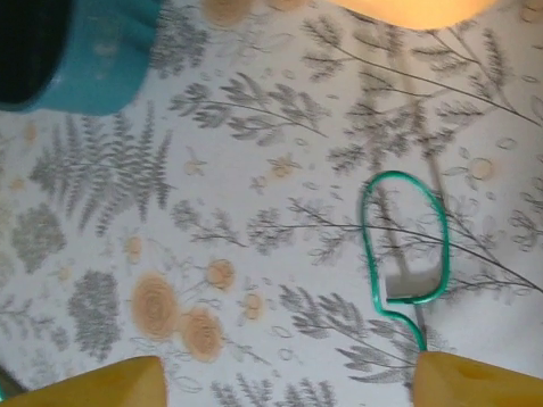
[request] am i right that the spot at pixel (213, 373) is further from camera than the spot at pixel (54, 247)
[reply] No.
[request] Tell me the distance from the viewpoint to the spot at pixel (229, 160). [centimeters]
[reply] 25.0
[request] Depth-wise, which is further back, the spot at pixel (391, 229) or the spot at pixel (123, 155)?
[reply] spot at pixel (123, 155)
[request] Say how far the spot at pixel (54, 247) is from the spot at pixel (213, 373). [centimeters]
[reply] 17.0
